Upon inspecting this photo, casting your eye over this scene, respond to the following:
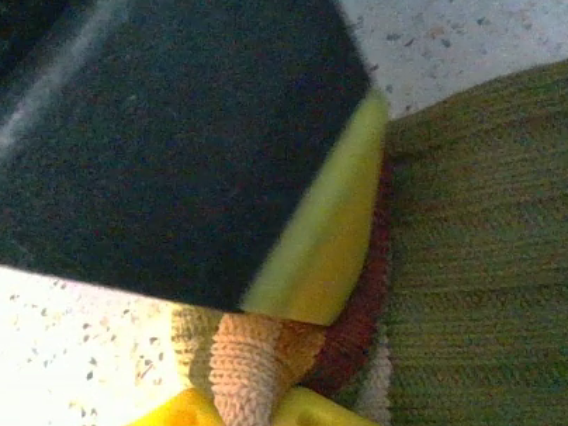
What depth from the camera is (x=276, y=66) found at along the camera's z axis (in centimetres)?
6.1

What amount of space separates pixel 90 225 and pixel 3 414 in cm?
12.7

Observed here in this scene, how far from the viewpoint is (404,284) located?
107 millimetres

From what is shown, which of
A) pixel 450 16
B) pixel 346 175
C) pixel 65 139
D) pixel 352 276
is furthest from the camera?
pixel 450 16

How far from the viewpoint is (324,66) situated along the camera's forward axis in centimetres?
6.5

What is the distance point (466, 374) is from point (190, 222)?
6.4 cm

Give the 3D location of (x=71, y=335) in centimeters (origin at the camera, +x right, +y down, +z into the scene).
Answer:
(-5.7, 3.3, 14.4)

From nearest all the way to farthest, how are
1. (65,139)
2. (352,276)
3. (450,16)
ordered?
(65,139), (352,276), (450,16)

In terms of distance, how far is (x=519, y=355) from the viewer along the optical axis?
94mm

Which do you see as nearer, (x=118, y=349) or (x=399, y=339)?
(x=399, y=339)

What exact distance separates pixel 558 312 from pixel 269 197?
5.9 cm

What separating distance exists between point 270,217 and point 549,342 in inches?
2.25

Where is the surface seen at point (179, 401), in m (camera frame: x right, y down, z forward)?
(-0.016, 0.029, 0.084)

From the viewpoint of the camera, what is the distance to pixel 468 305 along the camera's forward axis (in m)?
0.100

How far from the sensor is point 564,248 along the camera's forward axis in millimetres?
95

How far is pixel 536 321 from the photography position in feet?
0.309

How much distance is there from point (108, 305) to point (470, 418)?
91mm

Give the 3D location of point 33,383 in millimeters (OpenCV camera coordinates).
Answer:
(-69, 46, 145)

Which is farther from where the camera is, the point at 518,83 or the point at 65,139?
the point at 518,83

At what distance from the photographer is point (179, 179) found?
5.4cm

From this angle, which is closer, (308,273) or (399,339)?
(308,273)

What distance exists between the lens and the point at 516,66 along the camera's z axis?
0.366 feet

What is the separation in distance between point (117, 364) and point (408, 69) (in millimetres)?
98
